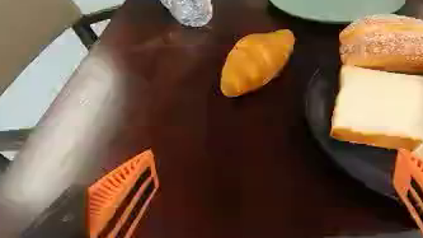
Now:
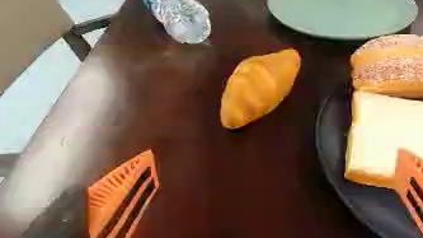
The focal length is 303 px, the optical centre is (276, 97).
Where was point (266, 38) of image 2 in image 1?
[263, 21]
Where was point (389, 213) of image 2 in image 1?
[370, 166]
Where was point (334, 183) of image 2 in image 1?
[322, 142]
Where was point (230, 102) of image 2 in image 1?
[229, 74]
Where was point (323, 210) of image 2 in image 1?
[309, 162]
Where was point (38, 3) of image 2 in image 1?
out of view
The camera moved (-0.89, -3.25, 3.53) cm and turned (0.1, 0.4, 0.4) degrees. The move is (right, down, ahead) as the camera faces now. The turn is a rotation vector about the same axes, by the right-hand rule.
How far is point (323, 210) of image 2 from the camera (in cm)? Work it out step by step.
In image 1: (309, 162)
Lens distortion: small
Corrected for the turn = (309, 162) rotated by (-0.1, -0.4, -0.4) degrees = (307, 162)
Shift in y = 162 − 210 = -48 px
Pixels from centre = 162 − 97 = 65 px
Depth = (focal length × move down − pixels from centre × move ahead) ÷ shift = (303 × (-3.25) − 65 × 3.53) ÷ (-48) = (-984.75 − 229.45) ÷ (-48) = -1214.2 ÷ (-48) = 25.3 cm
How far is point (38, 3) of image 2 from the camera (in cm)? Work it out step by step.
In image 1: out of view, so can't triangulate
Depth ≈ 68.3 cm
